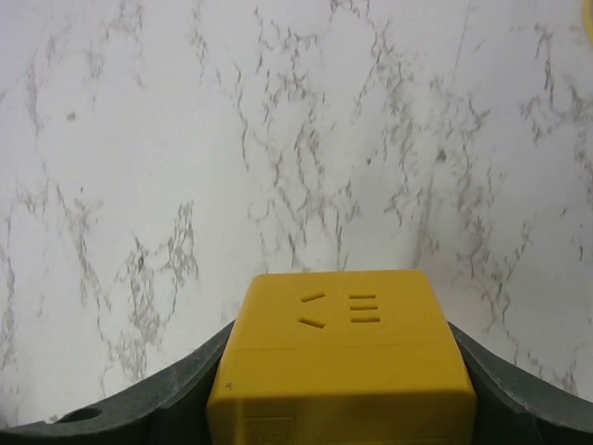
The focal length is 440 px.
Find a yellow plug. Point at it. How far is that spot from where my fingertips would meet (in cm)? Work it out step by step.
Where the fingertips would meet: pixel (343, 331), depth ≈ 14.9 cm
Yellow plug: pixel (342, 406), depth ≈ 9.1 cm
Forward = object depth − fingertip depth = 9.1 − 14.9 = -5.8 cm
Right of the fingertips ≈ 0.1 cm
Down from the fingertips ≈ 0.8 cm
Total distance = √(forward² + right² + down²) = √((-5.8)² + 0.1² + 0.8²) = 5.9 cm
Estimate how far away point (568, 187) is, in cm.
17.9
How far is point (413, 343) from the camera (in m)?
0.106
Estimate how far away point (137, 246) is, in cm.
29.1
